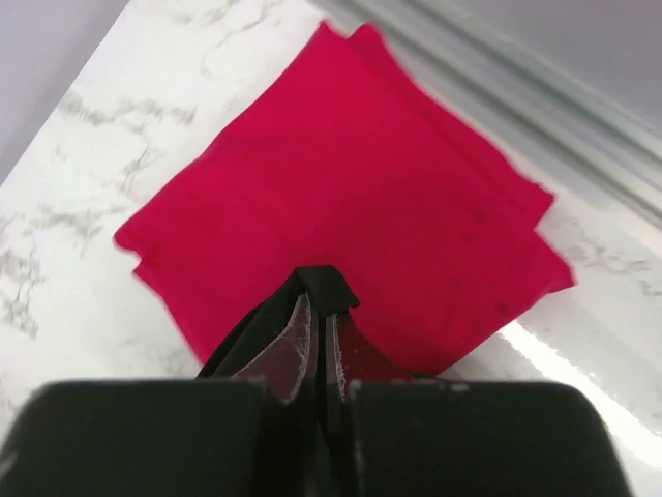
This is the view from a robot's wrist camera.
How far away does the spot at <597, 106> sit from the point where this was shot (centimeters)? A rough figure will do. 24 centimeters.
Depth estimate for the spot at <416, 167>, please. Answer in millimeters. 244 millimeters.
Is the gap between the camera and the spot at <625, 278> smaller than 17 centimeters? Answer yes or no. No.
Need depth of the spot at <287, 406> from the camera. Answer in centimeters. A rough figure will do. 4 centimeters.
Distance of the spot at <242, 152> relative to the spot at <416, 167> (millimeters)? 116 millimeters.
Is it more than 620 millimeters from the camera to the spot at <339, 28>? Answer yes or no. No.
